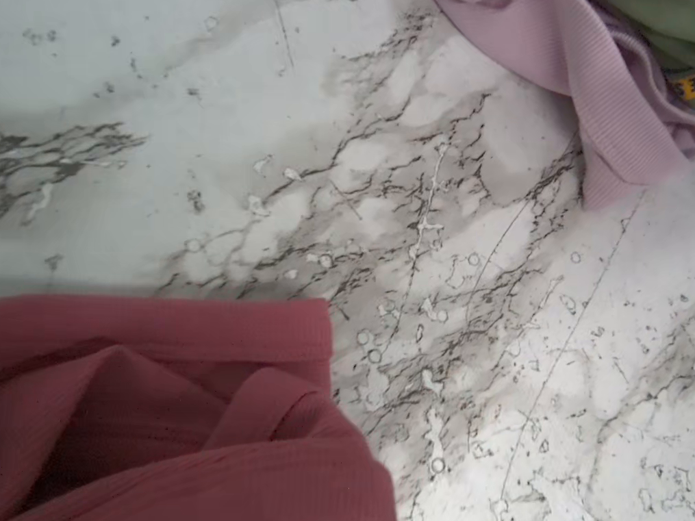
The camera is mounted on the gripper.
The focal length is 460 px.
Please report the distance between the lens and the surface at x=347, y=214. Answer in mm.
195 mm
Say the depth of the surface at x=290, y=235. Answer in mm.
190 mm
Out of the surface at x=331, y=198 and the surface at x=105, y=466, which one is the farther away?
the surface at x=331, y=198
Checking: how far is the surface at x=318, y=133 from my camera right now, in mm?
203 mm
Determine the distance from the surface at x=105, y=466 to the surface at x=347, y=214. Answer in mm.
114 mm
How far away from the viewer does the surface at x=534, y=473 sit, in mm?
175 mm
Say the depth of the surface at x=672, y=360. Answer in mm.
197 mm
